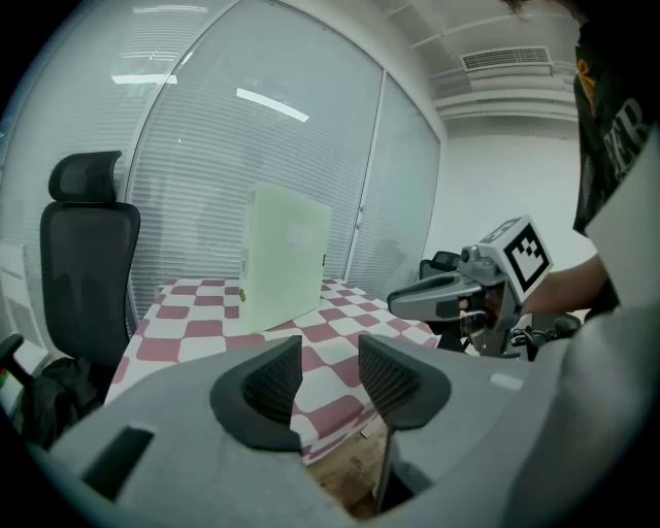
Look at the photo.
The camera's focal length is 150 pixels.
<question>Compared with the spot at (x=374, y=147), is the spot at (x=443, y=151) farther from the camera? Return JSON.</question>
<answer>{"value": true}</answer>
<question>Calculate the distance from the spot at (x=443, y=151) to the spot at (x=258, y=172). I need it in centimetres. Return JSON.</question>
<answer>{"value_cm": 208.2}</answer>
<question>For my depth test, please say which of the spot at (x=336, y=238) and the spot at (x=383, y=295) is the farther object. Return JSON.</question>
<answer>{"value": "spot at (x=383, y=295)"}</answer>
<question>If you measured straight from the spot at (x=336, y=238) to the spot at (x=374, y=147) with a ruler, what would you get? I need it in centimetres. Return JSON.</question>
<answer>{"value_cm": 64.4}</answer>
